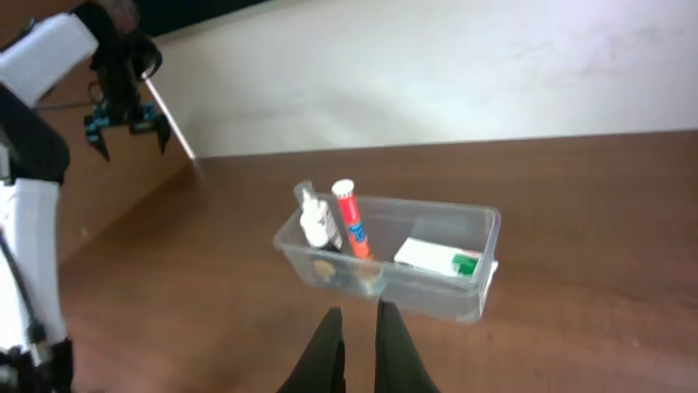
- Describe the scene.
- A clear plastic bin holding a few items, including a white bottle and a red tube, sits on a brown wooden surface in front of a pale wall. A white and black robot arm with a gripper is at the left. Two dark gripper fingertips poke in from the bottom edge.
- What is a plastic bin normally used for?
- It is used for storing and carrying small items.
- How far away does the spot at <127, 193> sit from the point where this was shot? Give it in inches. Answer in a sentence.
- The distance between the camera and the spot at <127, 193> comes out to 42.1 inches.
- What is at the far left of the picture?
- It is a white and black robot arm with a gripper.
